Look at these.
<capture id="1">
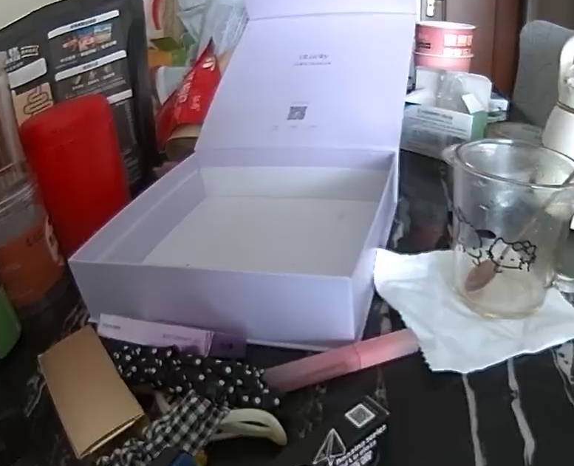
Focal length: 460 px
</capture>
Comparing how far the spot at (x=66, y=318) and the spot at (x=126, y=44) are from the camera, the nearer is the spot at (x=66, y=318).
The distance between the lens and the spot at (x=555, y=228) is 9.4 inches.
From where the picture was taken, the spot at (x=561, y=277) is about 10.8 inches away.
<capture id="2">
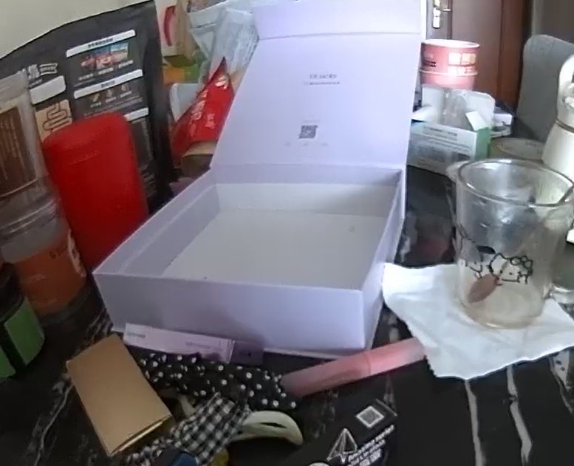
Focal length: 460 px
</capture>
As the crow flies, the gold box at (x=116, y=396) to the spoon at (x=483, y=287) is 9.9 inches.
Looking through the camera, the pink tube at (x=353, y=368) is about 11.0 inches away.
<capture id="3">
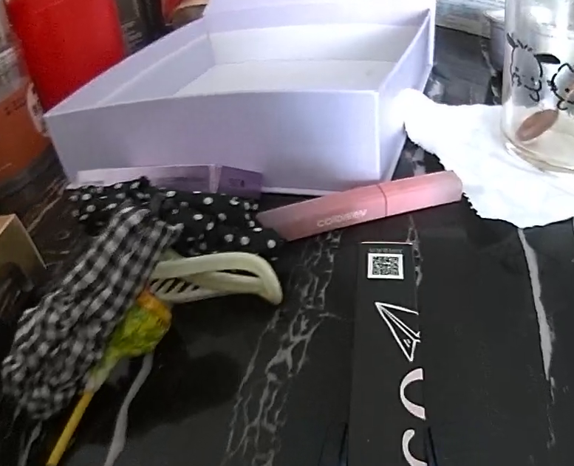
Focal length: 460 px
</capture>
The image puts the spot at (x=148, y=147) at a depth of 10.1 inches.
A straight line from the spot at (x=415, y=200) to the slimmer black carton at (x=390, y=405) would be 5.0 inches long.
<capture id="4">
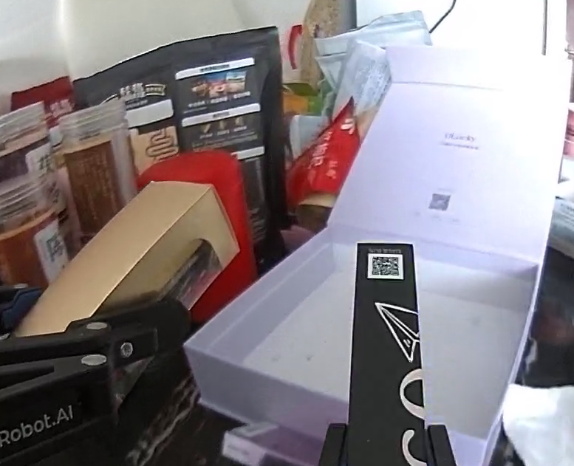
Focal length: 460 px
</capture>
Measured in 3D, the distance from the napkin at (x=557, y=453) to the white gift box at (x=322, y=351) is 8.2 inches.
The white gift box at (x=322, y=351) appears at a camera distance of 14.9 inches.
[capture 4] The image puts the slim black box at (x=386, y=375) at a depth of 4.3 inches.
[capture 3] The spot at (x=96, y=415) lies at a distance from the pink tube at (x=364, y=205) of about 5.8 inches.
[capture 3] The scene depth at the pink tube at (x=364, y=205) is 8.2 inches.
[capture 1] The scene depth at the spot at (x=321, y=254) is 15.1 inches.
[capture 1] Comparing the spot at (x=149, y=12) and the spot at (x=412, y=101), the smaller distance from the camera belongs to the spot at (x=412, y=101).
